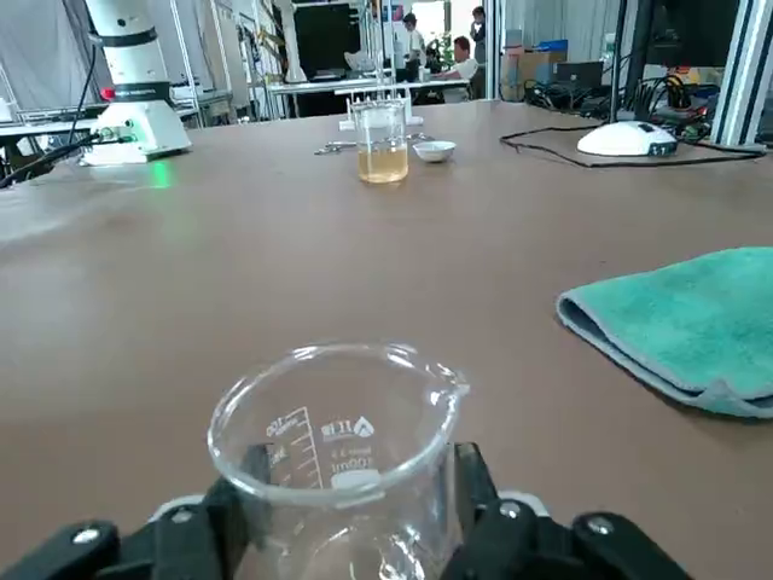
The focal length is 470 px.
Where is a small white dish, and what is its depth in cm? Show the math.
Pixel: (433, 151)
Edge pixels: (416, 151), (452, 151)
Size in pixels = 452 − 416 = 36 px
Physical size ≈ 5.6 cm
Depth = focal length × physical size ÷ size in pixels = 470 × 5.6 ÷ 36 = 73.1 cm
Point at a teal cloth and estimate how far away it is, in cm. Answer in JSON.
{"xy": [689, 325], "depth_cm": 23.9}
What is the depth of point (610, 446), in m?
0.188
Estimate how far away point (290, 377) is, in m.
0.136
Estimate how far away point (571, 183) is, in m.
0.570
